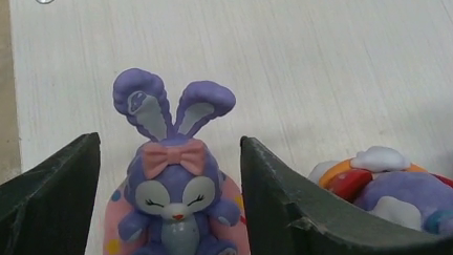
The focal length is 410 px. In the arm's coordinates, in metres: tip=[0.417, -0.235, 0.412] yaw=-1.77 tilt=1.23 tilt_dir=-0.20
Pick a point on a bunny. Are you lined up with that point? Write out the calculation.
Bunny: at (174, 175)
Going straight down, the gripper lands at: (168, 142)
Gap right in the image ≈ 0.003 m
Gap up in the image ≈ -0.013 m
Image right, in the arm's axes = (cos(yaw), sin(yaw)) = (cos(-1.77), sin(-1.77)) = (-0.198, -0.980)
Image up, in the arm's axes = (-sin(yaw), cos(yaw)) = (0.980, -0.198)
Move = gap right · image right + gap up · image up = 0.003 · (-0.198, -0.980) + (-0.013) · (0.980, -0.198) = (-0.013, 0.000) m
New position = tip + move = (0.417, -0.235) + (-0.013, 0.000) = (0.404, -0.235) m
Length of the move = √((-0.013)² + 0.000²) = 0.013 m
Lined up (within 0.02 m)? 0.013 < 0.02, so yes
